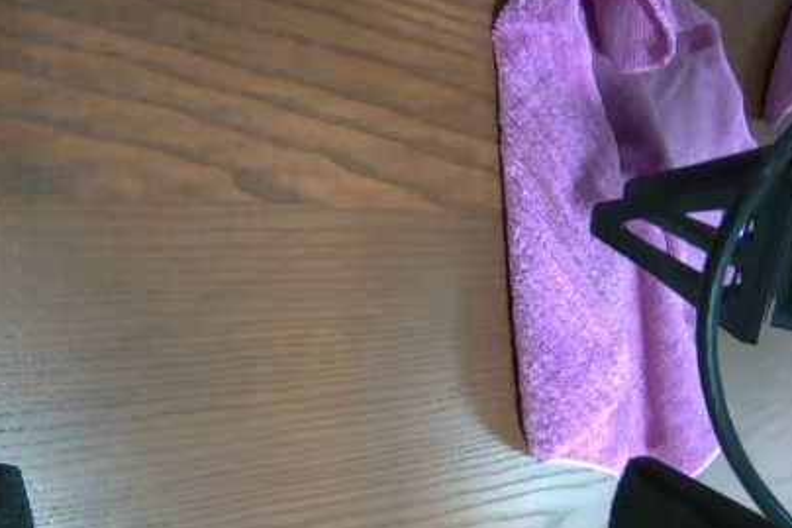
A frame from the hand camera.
Centering the claw on the cloth located at [620, 89] means moving it 15.9 cm to the right and 1.1 cm up.
The depth of the cloth located at [620, 89] is 32.5 cm.
